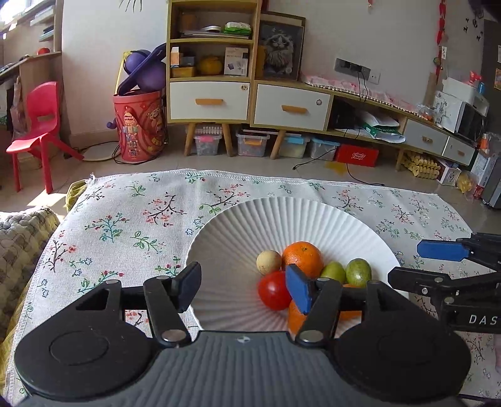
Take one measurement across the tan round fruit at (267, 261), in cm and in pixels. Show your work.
Actual size: about 2.5 cm
Edge pixels: (256, 266), (281, 256)
Size in pixels = sqrt((281 - 256)^2 + (266 - 256)^2) = 27 px
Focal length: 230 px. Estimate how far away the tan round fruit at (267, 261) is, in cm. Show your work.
Depth = focal length * actual size / size in pixels = 230 * 2.5 / 27 = 21.3 cm
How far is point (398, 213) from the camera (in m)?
0.357
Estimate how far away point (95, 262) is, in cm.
21.2
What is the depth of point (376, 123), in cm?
109.0
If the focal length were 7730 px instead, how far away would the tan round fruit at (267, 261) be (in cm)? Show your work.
Depth = focal length * actual size / size in pixels = 7730 * 2.5 / 27 = 715.7 cm
